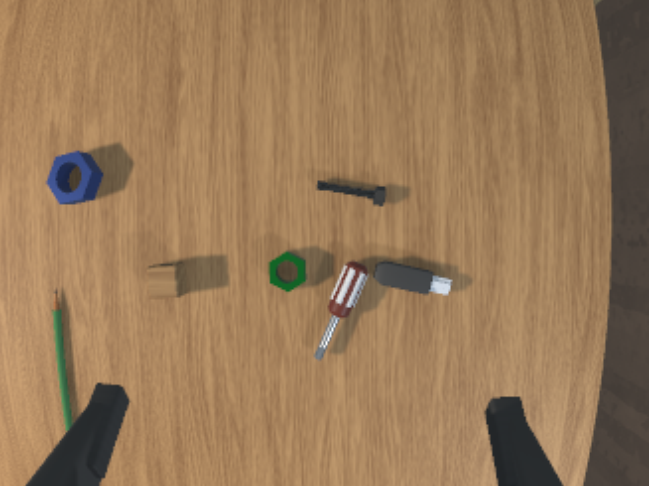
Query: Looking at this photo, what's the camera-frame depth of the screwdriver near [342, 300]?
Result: About 33.8cm
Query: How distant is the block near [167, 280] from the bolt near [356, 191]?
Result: About 15.1cm
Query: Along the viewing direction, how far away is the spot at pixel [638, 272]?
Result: About 63.6cm
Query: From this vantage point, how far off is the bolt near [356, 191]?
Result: About 34.2cm
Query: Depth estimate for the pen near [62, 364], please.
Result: About 35.7cm
